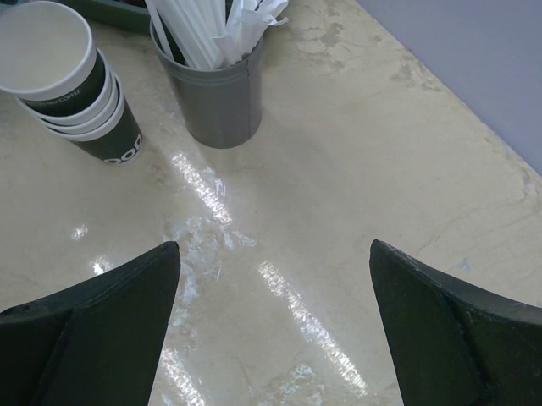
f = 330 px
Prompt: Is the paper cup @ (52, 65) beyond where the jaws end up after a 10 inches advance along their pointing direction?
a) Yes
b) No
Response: b

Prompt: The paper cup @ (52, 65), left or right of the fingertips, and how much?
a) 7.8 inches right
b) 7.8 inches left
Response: b

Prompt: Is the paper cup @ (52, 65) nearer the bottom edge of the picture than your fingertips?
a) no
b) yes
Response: a

